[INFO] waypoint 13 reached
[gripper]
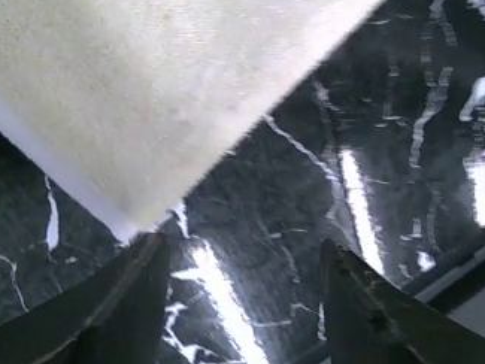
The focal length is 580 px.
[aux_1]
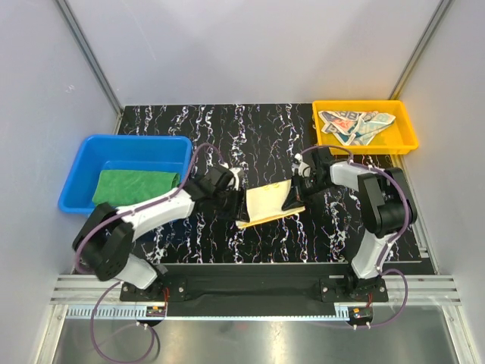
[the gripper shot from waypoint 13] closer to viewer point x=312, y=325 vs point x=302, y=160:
Point x=302, y=160.
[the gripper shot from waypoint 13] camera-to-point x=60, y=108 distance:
13.8 cm.
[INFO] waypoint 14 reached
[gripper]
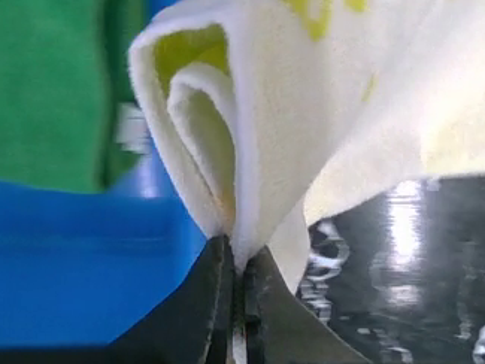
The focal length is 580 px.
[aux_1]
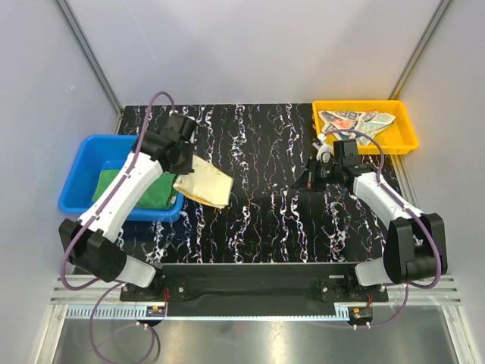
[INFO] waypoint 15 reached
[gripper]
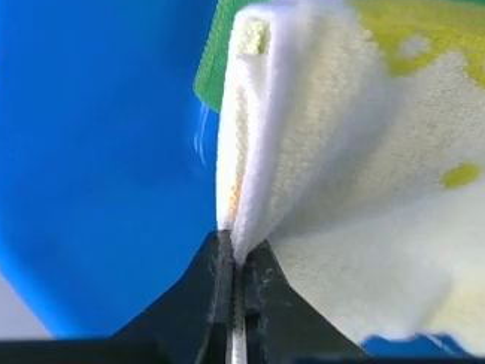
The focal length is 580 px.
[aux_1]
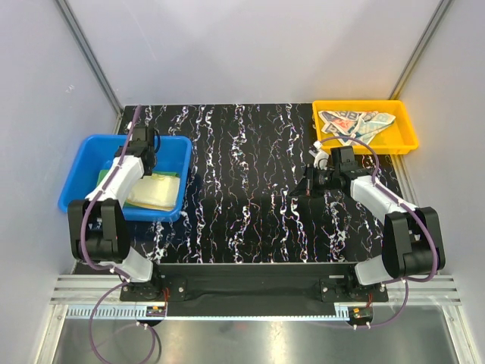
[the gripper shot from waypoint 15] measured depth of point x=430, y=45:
12.9 cm.
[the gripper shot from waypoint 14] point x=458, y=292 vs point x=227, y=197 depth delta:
21.5 cm.
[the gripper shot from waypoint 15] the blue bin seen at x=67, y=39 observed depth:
25.7 cm.
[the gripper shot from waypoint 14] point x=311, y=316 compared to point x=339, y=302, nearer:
Point x=311, y=316.
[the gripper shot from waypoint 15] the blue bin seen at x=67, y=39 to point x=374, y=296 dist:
17.4 cm.
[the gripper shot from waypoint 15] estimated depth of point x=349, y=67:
12.2 cm.
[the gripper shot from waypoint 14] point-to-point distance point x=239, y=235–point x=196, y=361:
6.0 cm.
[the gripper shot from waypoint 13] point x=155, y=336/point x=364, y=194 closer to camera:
Point x=155, y=336.
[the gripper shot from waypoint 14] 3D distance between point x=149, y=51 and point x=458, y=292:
29.4 cm.
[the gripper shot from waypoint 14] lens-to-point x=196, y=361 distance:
7.2 cm.
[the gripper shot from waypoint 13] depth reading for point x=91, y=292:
10.2 cm.
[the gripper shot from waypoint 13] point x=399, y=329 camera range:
8.7 cm.
